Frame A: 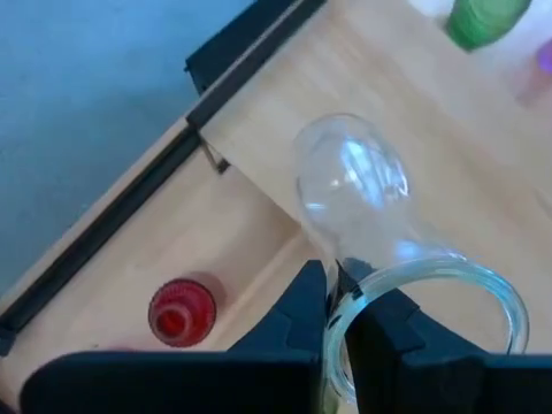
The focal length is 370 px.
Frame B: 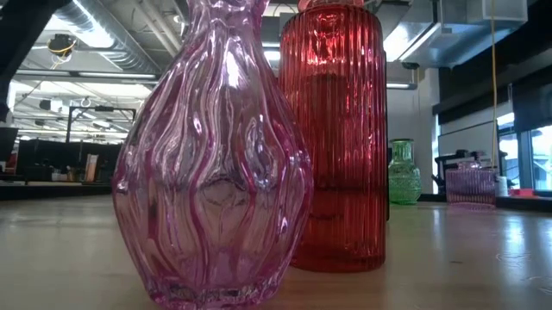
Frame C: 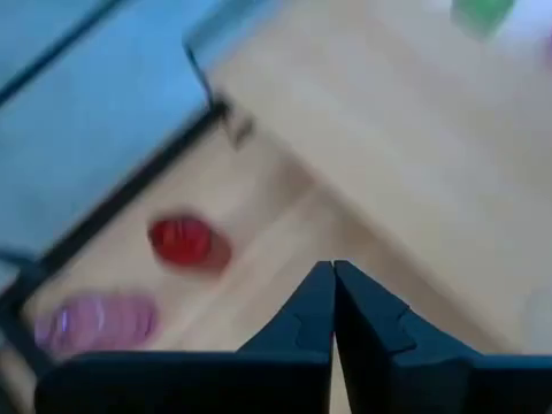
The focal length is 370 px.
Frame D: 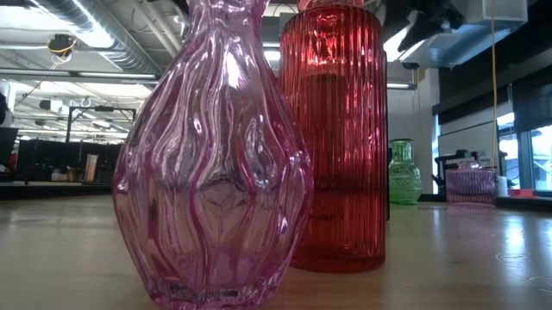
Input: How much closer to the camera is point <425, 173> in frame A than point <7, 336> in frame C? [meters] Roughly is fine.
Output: 0.13 metres
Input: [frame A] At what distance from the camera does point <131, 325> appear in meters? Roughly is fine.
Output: 0.40 metres
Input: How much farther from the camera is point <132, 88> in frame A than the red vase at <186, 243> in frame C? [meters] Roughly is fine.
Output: 0.94 metres
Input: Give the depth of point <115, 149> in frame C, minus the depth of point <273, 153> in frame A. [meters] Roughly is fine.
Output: 1.18 metres
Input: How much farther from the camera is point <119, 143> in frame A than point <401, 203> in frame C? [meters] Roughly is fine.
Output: 0.98 metres
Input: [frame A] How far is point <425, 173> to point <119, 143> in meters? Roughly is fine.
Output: 1.18 metres
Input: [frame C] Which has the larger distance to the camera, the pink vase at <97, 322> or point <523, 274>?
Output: the pink vase at <97, 322>
